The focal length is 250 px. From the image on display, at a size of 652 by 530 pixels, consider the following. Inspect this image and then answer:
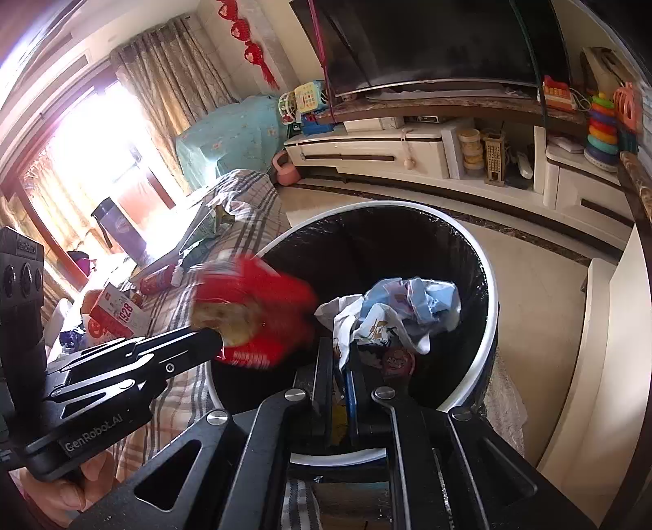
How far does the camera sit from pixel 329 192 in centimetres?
141.3

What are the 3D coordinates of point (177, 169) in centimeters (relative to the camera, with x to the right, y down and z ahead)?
(-148.1, -106.8, 192.2)

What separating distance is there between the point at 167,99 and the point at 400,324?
275.5cm

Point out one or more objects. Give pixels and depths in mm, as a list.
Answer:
- crumpled blue-and-white wrapper (403, 309): 113 mm

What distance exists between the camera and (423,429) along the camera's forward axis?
6.0 cm

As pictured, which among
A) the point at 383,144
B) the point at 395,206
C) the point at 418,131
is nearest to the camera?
the point at 395,206

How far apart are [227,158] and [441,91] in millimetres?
1357

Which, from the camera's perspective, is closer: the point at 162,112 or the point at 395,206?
the point at 395,206

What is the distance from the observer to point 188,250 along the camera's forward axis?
1.025 ft

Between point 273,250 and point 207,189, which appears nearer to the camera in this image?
point 273,250

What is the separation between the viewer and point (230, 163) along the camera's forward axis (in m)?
1.468

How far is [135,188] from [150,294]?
138.43 inches

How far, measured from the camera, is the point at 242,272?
0.135 meters

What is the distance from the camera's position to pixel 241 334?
13.3cm

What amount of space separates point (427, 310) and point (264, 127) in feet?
5.973

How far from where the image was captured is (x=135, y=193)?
2568mm

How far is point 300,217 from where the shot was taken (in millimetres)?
1335

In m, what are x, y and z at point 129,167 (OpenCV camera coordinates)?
(-2.705, -1.505, 2.287)
